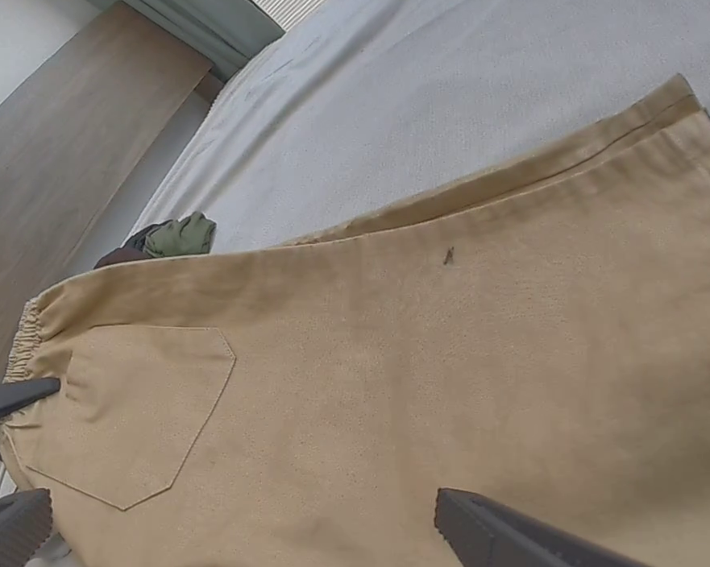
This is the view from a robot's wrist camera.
Input: Tell me if the spot at [100, 43] is farther away than the spot at [226, 70]. Reply YES or NO.
Output: NO
Input: The spot at [236, 266] — depth in inches? No need to be exact. Leave out the unit.
Output: 10
Input: Estimate depth: the spot at [201, 29]. [inches] No need to be exact. Leave out the unit.
Output: 44
Input: Estimate the camera's range to the spot at [392, 6]. [inches] No need to be exact. Leave out the unit.
Output: 20
